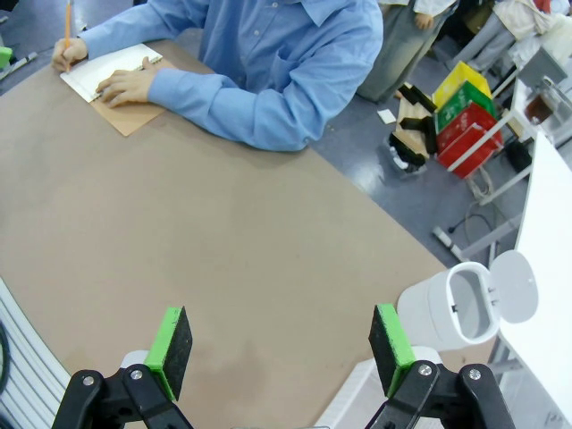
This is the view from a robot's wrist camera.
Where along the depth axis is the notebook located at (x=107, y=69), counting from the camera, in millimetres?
Maybe 594 mm.

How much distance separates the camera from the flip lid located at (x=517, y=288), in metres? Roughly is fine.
Its depth is about 0.41 m.

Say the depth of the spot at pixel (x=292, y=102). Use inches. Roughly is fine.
22 in.

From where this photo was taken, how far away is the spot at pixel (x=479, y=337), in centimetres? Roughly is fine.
The depth is 43 cm.

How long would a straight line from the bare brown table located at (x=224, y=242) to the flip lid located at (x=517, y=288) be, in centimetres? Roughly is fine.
~47 cm

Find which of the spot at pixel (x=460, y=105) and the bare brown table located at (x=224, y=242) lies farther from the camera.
The spot at pixel (x=460, y=105), I'd say.

